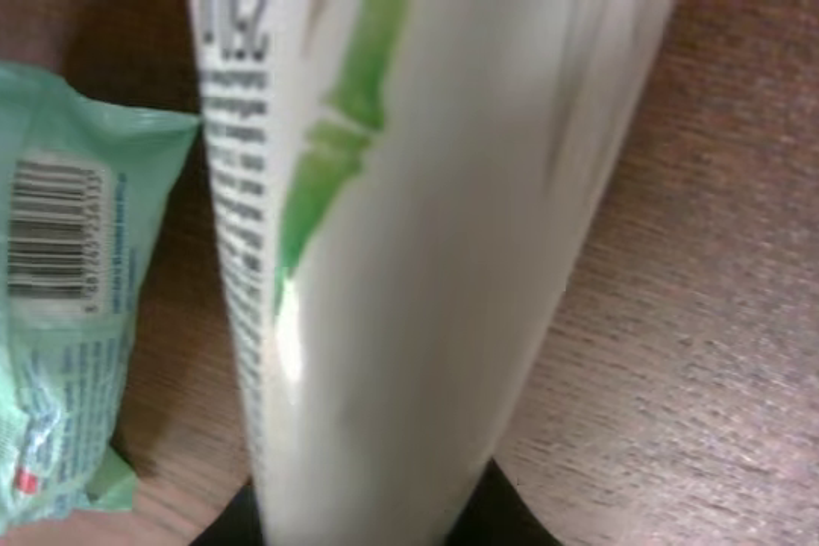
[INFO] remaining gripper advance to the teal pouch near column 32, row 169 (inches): 0.2
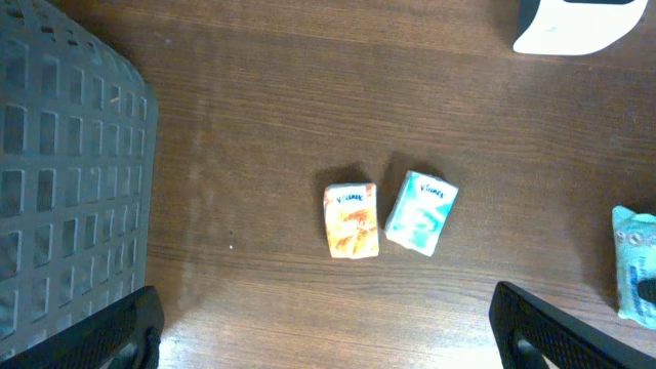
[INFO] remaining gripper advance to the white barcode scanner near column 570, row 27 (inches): 10.5
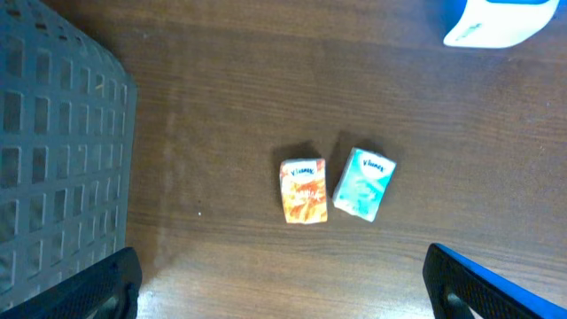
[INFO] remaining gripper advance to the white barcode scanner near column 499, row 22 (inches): 10.4
